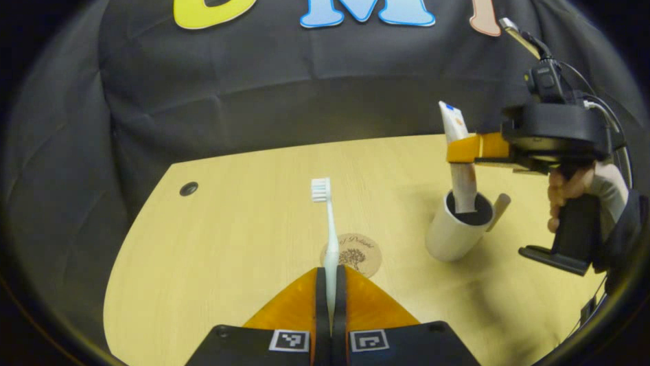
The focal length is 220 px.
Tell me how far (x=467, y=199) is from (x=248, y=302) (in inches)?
13.92

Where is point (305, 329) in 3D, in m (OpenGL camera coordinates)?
(-0.008, -0.066, -0.068)

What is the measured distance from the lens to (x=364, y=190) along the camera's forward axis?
1.528 feet

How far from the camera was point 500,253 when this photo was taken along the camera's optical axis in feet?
0.943

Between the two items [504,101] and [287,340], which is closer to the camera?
[287,340]

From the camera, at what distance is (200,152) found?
73.4 centimetres

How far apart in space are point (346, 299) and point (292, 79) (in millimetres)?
674

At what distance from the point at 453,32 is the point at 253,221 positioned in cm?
88.1

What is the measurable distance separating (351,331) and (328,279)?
0.054m

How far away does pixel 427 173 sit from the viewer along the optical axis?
50.2 cm

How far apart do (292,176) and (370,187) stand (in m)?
0.191

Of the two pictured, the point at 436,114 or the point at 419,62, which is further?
the point at 436,114

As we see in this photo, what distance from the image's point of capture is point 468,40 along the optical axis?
48.6 cm

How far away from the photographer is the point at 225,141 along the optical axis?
2.340 ft

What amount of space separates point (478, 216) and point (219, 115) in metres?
0.780

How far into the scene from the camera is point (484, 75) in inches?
22.16

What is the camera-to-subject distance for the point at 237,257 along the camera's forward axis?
0.341 m

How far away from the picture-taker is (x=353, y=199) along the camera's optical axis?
0.444 m

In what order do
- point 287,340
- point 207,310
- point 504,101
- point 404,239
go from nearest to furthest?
1. point 287,340
2. point 207,310
3. point 404,239
4. point 504,101

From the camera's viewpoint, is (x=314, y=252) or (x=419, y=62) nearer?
(x=314, y=252)

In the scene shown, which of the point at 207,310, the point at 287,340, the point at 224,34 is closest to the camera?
the point at 287,340

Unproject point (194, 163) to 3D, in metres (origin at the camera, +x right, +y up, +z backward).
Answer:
(-0.436, 0.075, -0.639)

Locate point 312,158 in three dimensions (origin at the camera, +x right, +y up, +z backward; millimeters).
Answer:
(-34, 76, -592)
